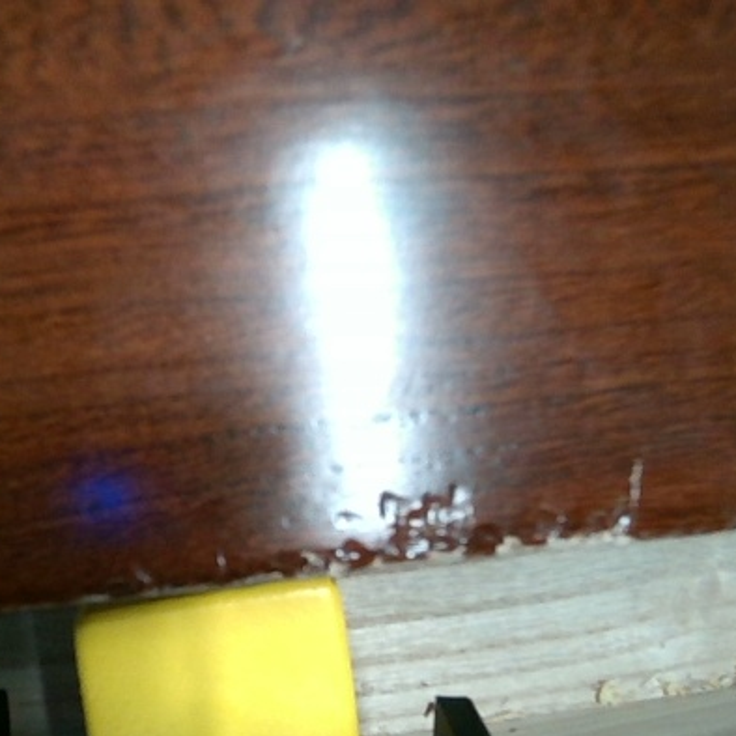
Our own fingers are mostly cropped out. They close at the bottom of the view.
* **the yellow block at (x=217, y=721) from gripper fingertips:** 3.4 centimeters
